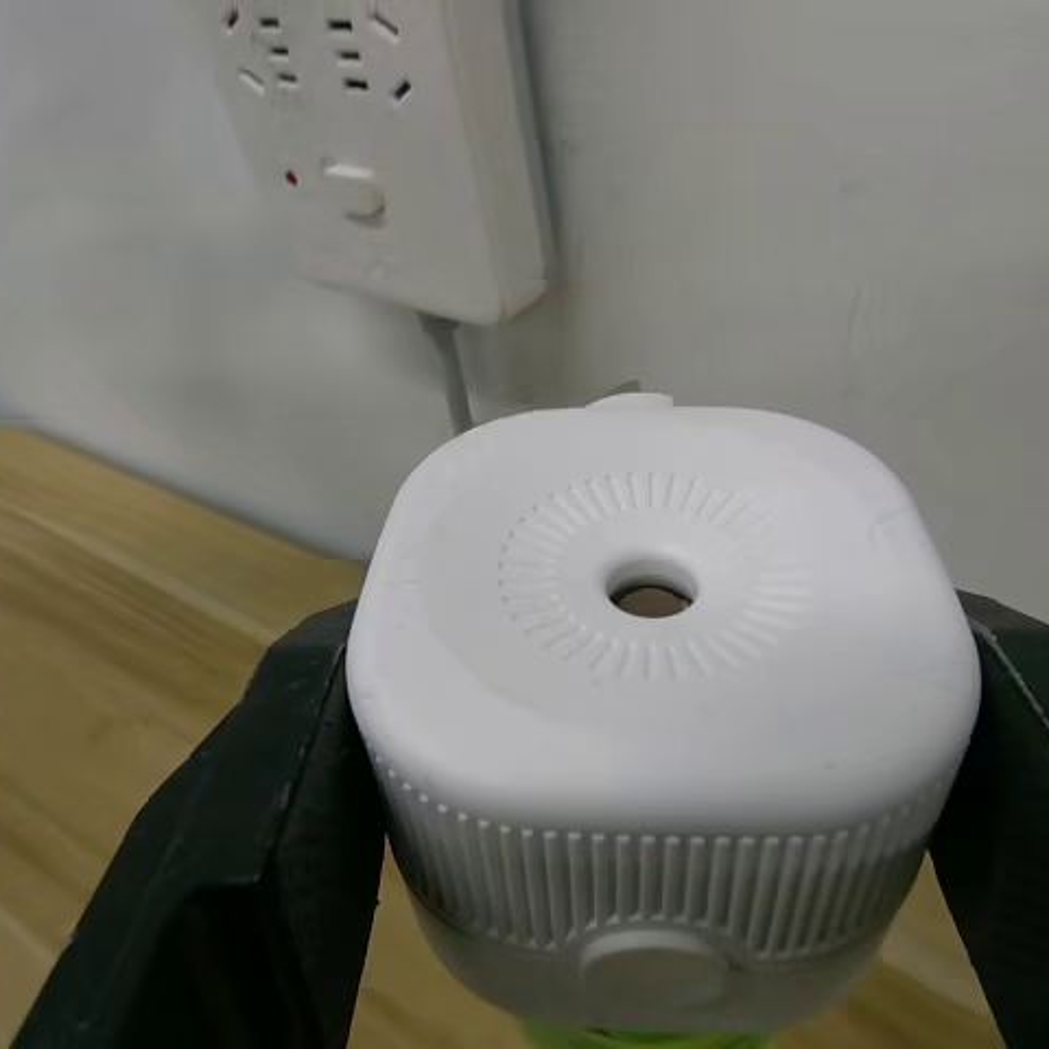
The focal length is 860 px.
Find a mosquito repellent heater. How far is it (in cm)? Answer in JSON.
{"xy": [663, 661], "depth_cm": 7.2}
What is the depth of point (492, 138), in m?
0.197
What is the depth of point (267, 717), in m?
0.071
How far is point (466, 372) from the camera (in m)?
0.282
